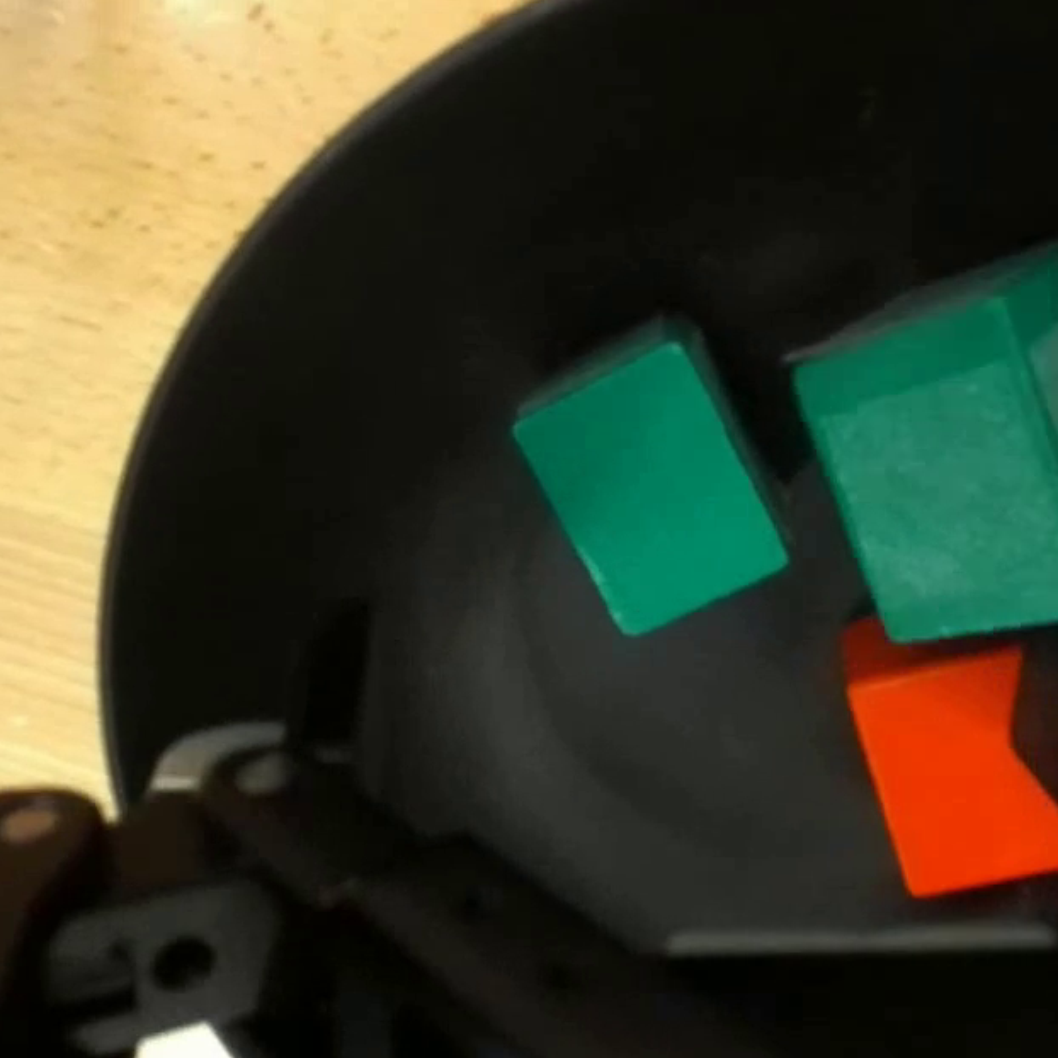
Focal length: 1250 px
<question>Suppose the orange-red block at 948,769 gets bumped leftward in the photo. Does that move it toward the centre? Format: JSON</question>
<answer>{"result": "yes"}</answer>
<question>Turn this photo 90° to the right: does the bright green block at 647,480 end up below or above the grey-faced green block at 997,437? Format: JSON</question>
<answer>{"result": "above"}</answer>
<question>For someone behind the camera facing the same way, is the orange-red block at 948,769 on their left-hand side? Format: JSON</question>
<answer>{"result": "no"}</answer>
<question>Cropping away the lower part of the picture bit by bit, which of the bright green block at 647,480 or the orange-red block at 948,769 is the last to remain? Format: JSON</question>
<answer>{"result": "the bright green block"}</answer>
<question>A point further along the ray from the bright green block at 647,480 past the grey-faced green block at 997,437 lies on which side of the grey-faced green block at 997,437, right or left? Format: JSON</question>
<answer>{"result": "right"}</answer>
